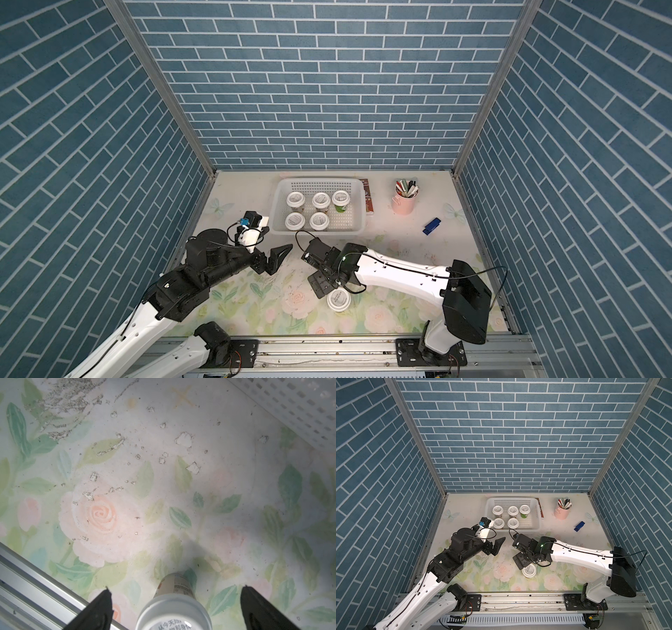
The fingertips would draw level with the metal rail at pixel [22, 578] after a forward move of 8 centimeters.
